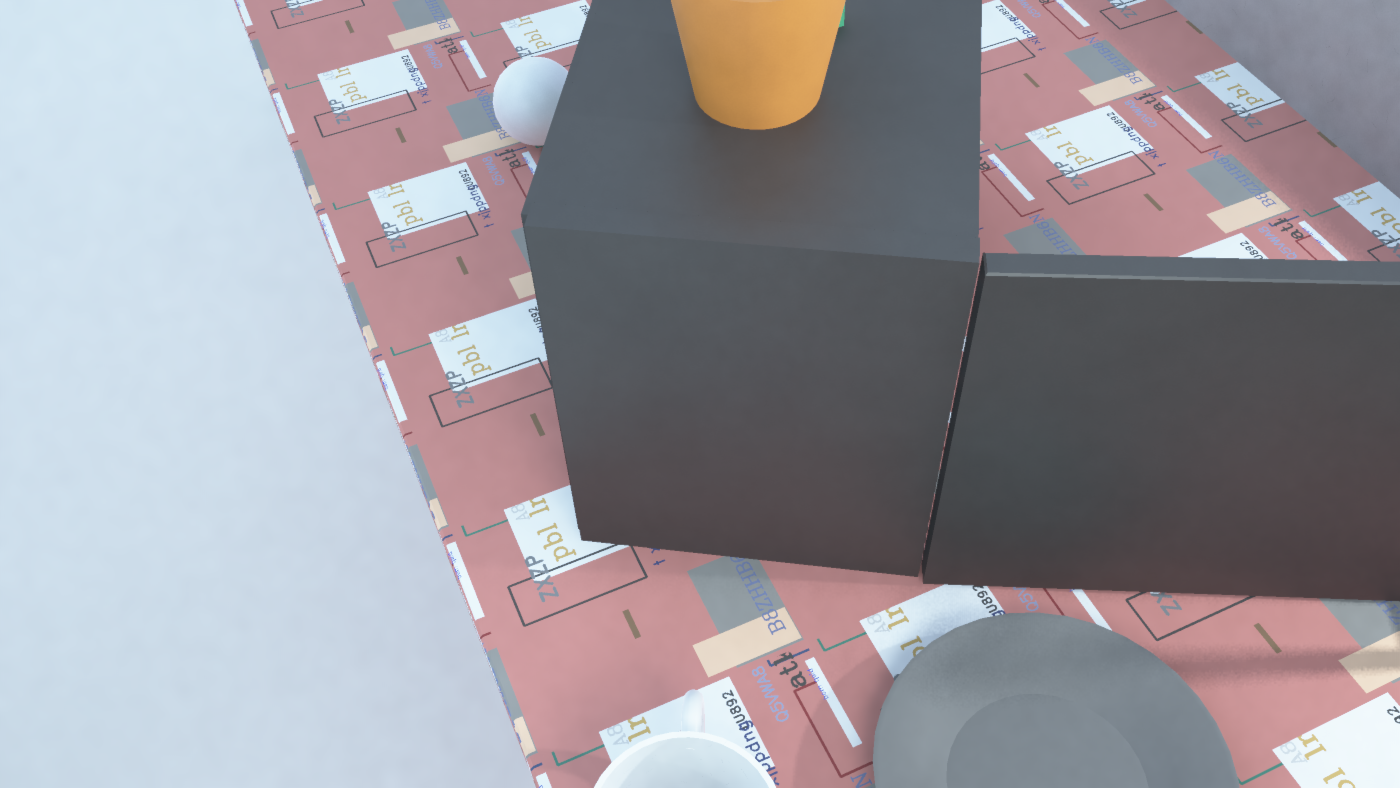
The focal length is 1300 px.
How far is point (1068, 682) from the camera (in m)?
0.71
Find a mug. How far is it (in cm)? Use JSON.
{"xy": [686, 759], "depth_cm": 63.4}
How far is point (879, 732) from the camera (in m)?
0.68
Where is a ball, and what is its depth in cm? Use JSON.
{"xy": [528, 98], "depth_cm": 96.9}
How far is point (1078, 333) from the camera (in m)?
0.58
